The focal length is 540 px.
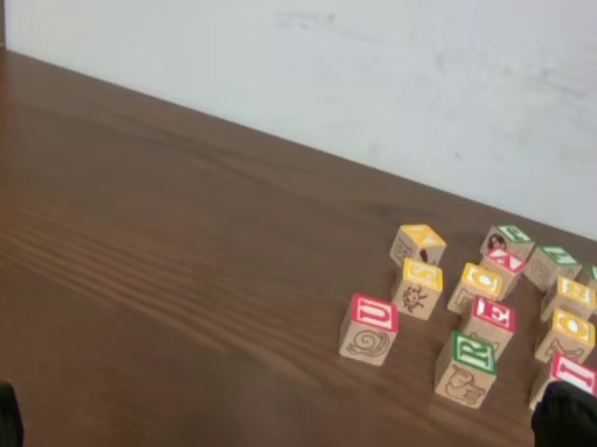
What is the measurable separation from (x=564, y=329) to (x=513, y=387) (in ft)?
0.197

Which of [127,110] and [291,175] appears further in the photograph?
[127,110]

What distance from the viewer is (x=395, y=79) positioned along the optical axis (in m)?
0.580

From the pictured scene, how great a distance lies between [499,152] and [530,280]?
161 millimetres

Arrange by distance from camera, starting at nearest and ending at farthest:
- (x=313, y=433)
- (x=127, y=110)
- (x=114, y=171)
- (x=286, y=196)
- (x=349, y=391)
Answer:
(x=313, y=433)
(x=349, y=391)
(x=114, y=171)
(x=286, y=196)
(x=127, y=110)

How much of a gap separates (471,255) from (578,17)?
0.811 ft

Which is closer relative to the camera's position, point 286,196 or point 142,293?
point 142,293

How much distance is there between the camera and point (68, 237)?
38.1cm

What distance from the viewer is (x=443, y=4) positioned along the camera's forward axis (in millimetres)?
535

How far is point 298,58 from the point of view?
0.595 metres

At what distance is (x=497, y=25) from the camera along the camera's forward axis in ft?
1.748

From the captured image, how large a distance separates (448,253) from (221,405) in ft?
0.924

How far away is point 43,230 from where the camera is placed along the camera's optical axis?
1.251 feet

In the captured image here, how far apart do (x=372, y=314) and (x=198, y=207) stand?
19.1 centimetres

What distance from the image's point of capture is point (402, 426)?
0.313 m

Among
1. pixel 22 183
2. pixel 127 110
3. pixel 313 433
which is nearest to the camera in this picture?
pixel 313 433

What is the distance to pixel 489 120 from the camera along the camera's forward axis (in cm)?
57.5

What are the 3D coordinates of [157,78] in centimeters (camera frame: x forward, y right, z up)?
(64.7, -17.4, 17.8)

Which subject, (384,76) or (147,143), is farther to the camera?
(384,76)

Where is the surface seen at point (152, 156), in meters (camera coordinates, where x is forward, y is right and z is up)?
(0.516, -0.143, 0.065)

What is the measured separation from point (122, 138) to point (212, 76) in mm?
150

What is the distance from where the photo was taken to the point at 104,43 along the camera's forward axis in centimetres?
64.4

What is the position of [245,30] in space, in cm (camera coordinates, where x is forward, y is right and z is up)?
(59.4, -6.0, 21.6)
